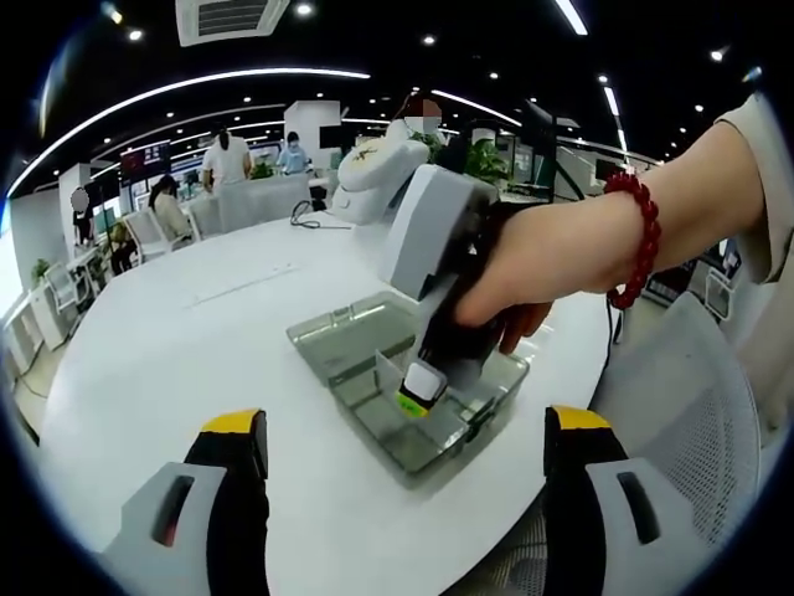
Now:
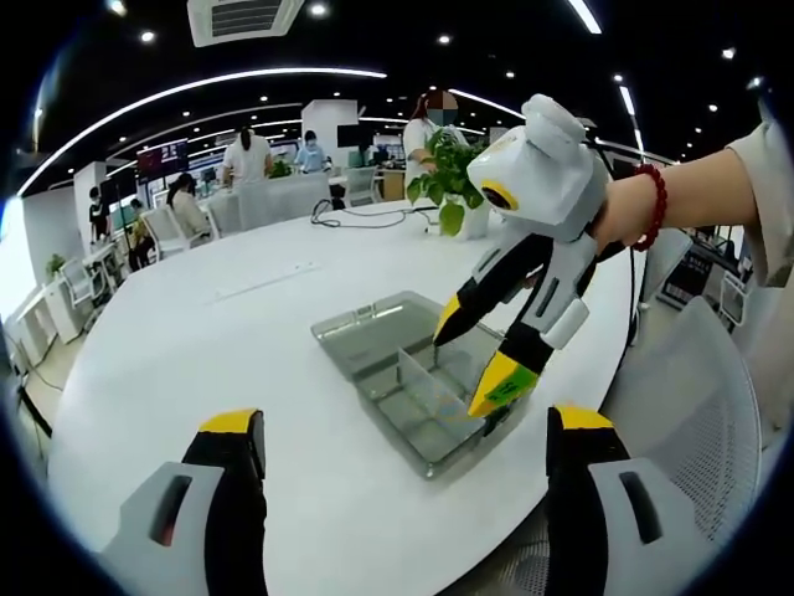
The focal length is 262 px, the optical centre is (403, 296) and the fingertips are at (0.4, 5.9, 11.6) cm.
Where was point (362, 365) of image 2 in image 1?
[339, 370]
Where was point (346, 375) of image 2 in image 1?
[322, 380]
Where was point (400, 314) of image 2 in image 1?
[379, 315]
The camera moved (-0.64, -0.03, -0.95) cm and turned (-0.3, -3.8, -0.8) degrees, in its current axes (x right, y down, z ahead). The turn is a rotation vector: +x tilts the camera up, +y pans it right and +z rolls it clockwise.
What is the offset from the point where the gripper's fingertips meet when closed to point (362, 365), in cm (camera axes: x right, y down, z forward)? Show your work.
Same point in image 1: (339, 370)
Lens distortion: small
Without the rotation = (339, 370) rotated by (0.3, 3.8, 0.8) degrees = (356, 367)
Shift in x = 356 − 362 = -6 px, too small to triangulate
Estimated depth ≈ 26.7 cm
Right of the camera ≈ -4.3 cm
Down from the camera ≈ 7.2 cm
From the fingertips = (right, down, depth) − fingertips = (-4.3, 7.2, 26.7) − (0.4, 5.9, 11.6) = (-4.7, 1.3, 15.1) cm
Between the fingers? no
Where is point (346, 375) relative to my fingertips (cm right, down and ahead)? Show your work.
Same point in image 1: (322, 380)
Lens distortion: small
Without the rotation = (322, 380) rotated by (0.3, 3.8, 0.8) degrees = (340, 376)
Shift in x = 340 − 346 = -6 px, too small to triangulate
Estimated depth ≈ 24.5 cm
Right of the camera ≈ -5.6 cm
Down from the camera ≈ 7.7 cm
From the fingertips = (right, down, depth) − fingertips = (-5.6, 7.7, 24.5) − (0.4, 5.9, 11.6) = (-6.0, 1.8, 12.9) cm
Between the fingers? no
